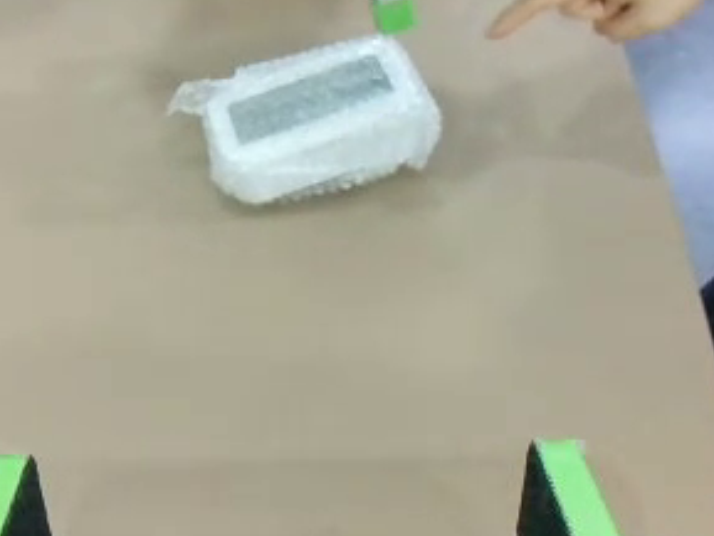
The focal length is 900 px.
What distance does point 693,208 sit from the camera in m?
1.766

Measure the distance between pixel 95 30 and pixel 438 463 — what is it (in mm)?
443

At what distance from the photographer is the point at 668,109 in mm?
1892

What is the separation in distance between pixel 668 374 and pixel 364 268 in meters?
0.213

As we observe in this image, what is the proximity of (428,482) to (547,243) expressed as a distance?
190mm

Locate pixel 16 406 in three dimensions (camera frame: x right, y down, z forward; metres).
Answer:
(-0.212, 0.089, 0.532)

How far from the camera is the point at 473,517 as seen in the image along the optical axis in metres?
0.512

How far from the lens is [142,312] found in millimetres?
572

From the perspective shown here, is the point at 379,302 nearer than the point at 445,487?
No

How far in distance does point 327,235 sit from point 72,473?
229mm

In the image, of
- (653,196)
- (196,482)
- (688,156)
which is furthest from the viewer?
(688,156)

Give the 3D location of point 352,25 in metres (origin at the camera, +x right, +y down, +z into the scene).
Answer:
(-0.002, -0.195, 0.712)

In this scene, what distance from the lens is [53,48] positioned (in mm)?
690

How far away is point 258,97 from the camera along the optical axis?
594 mm

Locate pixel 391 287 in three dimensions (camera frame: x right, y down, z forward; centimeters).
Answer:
(2.3, 1.3, 58.9)

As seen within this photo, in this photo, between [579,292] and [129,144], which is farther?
[129,144]

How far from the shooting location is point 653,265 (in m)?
0.605

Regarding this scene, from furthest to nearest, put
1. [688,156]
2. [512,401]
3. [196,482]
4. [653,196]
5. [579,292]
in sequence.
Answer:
[688,156] > [653,196] > [579,292] > [512,401] > [196,482]

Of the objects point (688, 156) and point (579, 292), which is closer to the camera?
point (579, 292)

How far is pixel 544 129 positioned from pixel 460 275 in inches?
5.76

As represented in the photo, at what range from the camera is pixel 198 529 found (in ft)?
1.644

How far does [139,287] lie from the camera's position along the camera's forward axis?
1.905 feet

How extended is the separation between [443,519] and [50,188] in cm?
35.4
